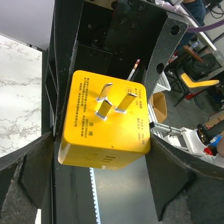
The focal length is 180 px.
(1) Robot, how far are your fingertips from the plug at pixel (104, 132)?
Solution: 0.032 m
